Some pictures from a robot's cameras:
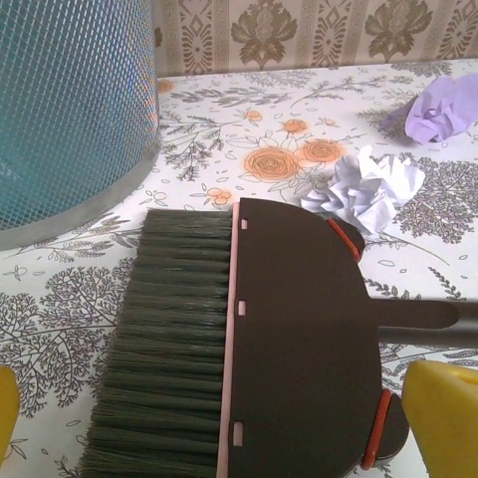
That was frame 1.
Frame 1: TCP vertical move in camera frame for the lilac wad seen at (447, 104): up
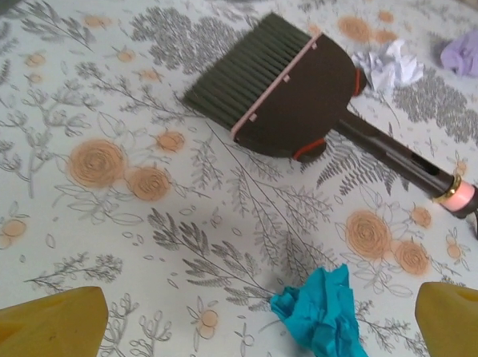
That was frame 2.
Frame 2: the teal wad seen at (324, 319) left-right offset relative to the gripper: 1.6 inches to the right
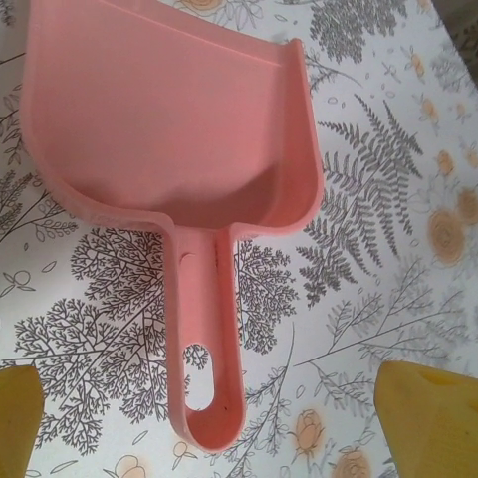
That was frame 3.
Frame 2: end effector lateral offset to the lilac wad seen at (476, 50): 9.2 inches to the right
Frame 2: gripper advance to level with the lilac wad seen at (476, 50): 11.5 inches
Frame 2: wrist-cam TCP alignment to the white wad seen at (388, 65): 4.8 inches to the right and 1.8 inches up
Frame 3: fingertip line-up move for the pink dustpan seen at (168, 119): 0.7 inches to the left and 1.6 inches up
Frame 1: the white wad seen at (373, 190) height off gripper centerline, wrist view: 0.2 inches up
